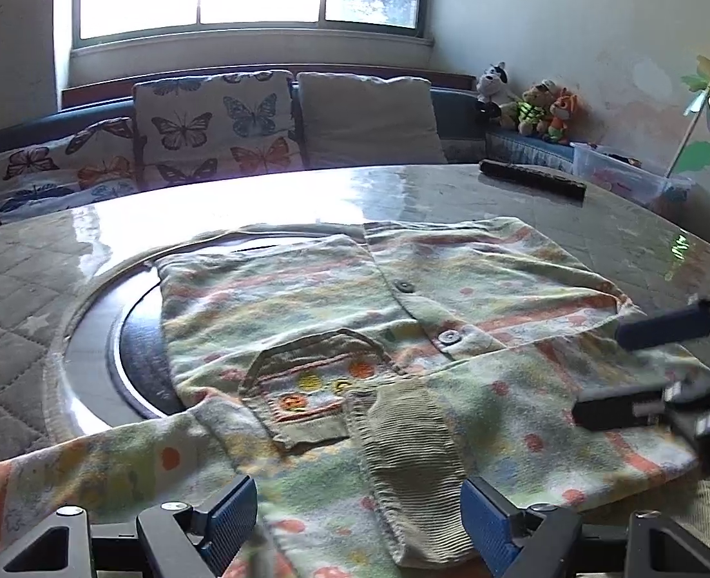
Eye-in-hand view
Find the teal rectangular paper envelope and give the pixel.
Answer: not found
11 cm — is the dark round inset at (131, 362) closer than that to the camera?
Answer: no
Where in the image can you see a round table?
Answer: (2, 381)
